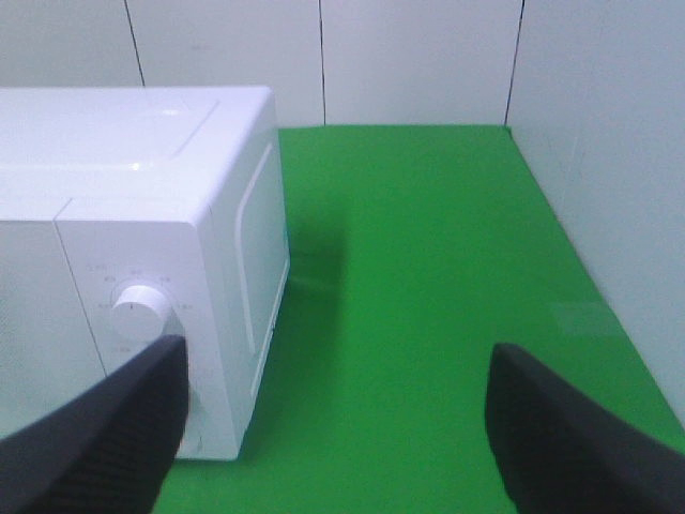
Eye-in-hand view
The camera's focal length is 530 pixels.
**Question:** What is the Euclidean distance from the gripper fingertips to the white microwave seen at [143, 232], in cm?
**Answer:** It's 25.9 centimetres.

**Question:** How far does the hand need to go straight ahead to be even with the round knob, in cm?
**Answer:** Approximately 21.7 centimetres.

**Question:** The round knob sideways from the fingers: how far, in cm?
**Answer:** Best guess: 12.9 centimetres left.

